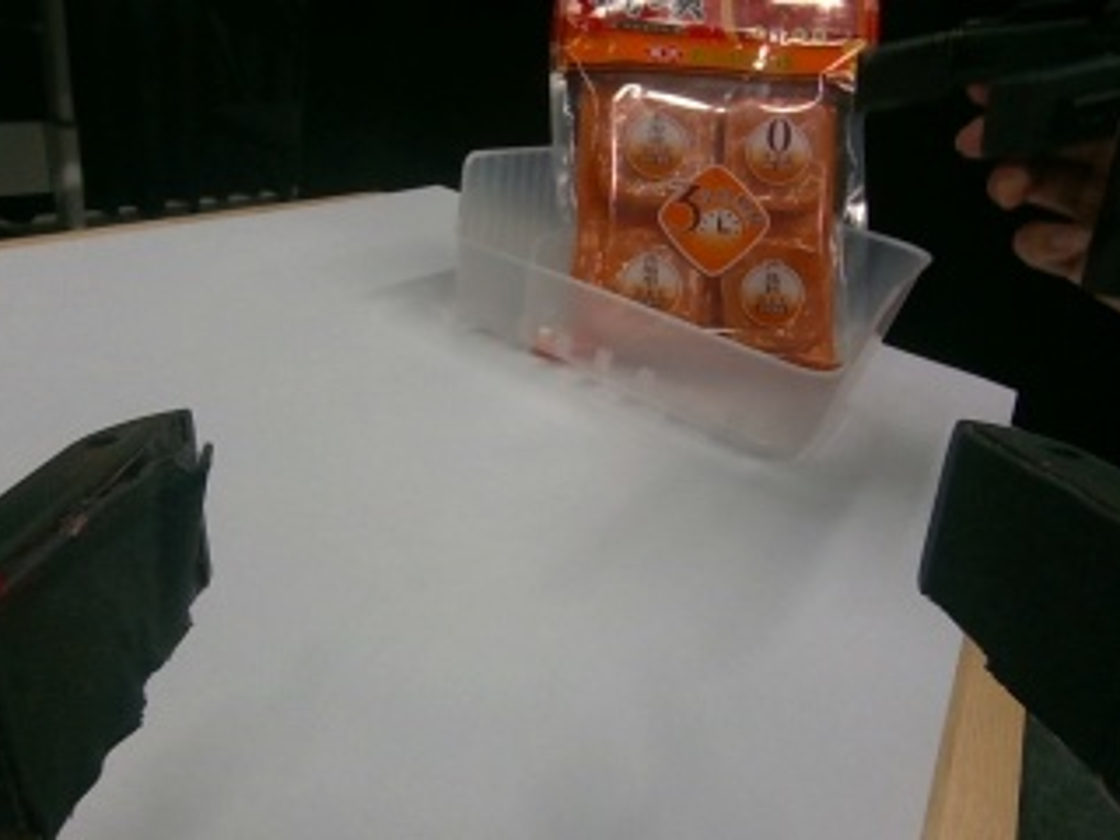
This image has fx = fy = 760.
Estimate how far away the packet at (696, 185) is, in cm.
41.4
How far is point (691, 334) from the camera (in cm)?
36.6
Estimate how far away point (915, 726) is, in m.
0.235
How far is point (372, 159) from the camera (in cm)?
152.9
